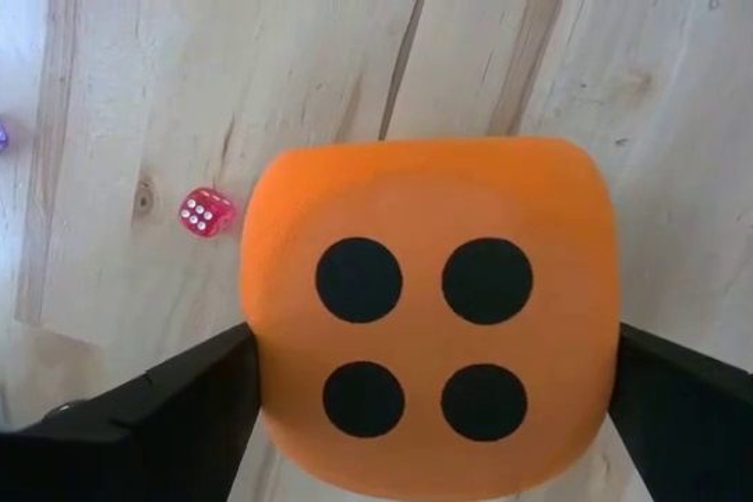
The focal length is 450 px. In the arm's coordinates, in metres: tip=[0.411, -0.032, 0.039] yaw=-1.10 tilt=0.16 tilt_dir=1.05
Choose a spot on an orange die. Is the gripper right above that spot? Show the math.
Orange die: at (261, 347)
Going straight down, the gripper lands at: (433, 333)
Gap right in the picture: about -0.037 m
Gap up in the picture: about 0.003 m
Picture right, in the arm's axes = (cos(yaw), sin(yaw)) = (cos(-1.10), sin(-1.10)) = (0.454, -0.891)
Picture up, in the arm's axes = (-sin(yaw), cos(yaw)) = (0.891, 0.454)
Move = gap right * picture right + gap up * picture up = -0.037 * (0.454, -0.891) + 0.003 * (0.891, 0.454) = (-0.014, 0.034) m
Target = tip + move = (0.411, -0.032) + (-0.014, 0.034) = (0.397, 0.002) m
Length of the move = sqrt((-0.014)^2 + 0.034^2) = 0.037 m
Lined up (within 0.02 m)? 0.037 >= 0.02, so no
